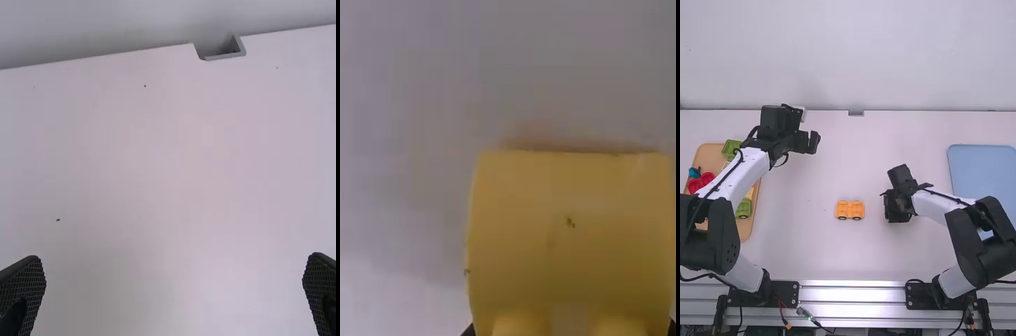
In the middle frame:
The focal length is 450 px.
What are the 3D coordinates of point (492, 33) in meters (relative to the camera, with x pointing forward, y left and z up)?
(0.069, 0.002, 0.020)

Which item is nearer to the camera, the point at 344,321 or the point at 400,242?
the point at 400,242

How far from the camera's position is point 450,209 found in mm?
97

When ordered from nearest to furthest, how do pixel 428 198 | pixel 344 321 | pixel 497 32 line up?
pixel 497 32 → pixel 428 198 → pixel 344 321

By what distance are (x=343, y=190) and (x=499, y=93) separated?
48mm

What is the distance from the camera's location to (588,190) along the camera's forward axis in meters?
0.070

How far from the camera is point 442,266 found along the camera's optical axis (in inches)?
4.33

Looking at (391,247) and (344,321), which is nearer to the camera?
(391,247)

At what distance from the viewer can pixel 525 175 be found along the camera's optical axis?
7.2 centimetres

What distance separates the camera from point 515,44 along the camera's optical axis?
2.71 inches

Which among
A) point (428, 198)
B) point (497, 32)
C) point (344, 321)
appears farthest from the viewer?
point (344, 321)

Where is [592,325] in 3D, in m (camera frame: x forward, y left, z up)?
(0.070, -0.014, -0.026)

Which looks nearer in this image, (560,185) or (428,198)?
(560,185)

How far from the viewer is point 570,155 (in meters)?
0.074

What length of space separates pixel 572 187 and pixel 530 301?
0.019 m

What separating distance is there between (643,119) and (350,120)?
0.180 feet

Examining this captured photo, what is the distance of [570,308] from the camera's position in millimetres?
70

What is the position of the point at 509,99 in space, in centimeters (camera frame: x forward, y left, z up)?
(7.5, 0.0, 1.1)

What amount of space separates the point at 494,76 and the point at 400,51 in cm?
1.6

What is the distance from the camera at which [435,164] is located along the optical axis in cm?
9.0

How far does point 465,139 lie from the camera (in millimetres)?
83

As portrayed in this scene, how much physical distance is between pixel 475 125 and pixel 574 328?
0.127 ft

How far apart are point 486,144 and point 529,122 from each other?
0.033 feet
